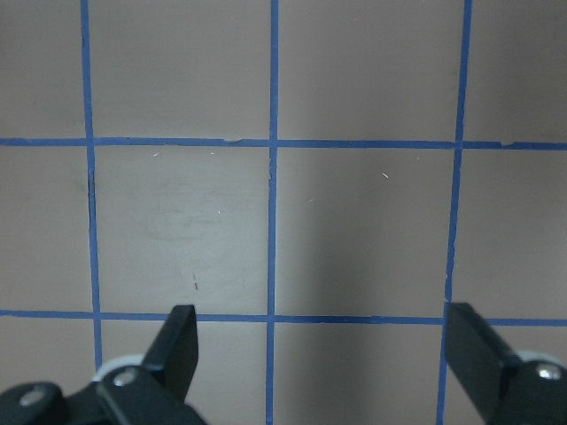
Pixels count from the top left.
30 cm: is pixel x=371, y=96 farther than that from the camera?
Yes
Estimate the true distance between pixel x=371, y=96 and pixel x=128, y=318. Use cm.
43.5 cm
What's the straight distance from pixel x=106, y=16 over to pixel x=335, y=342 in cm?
51.4 cm
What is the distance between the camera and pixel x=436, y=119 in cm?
52.7 cm
